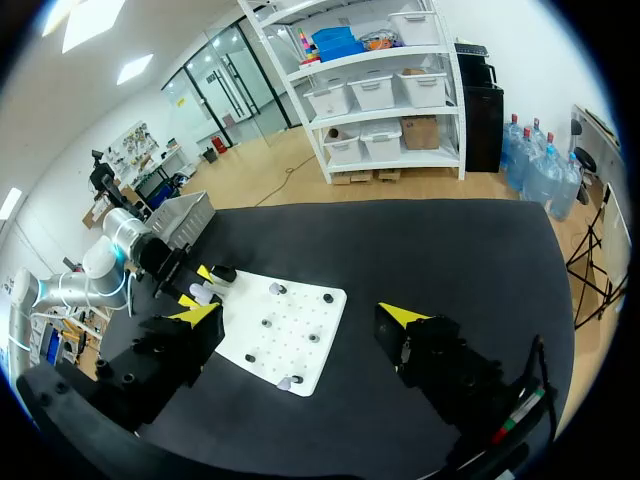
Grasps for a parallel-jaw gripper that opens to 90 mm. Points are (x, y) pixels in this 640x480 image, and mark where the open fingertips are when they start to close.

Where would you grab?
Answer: [[206, 287], [217, 270]]

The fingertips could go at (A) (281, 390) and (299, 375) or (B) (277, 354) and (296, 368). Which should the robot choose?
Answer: A

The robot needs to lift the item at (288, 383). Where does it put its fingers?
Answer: [[278, 401], [305, 366]]

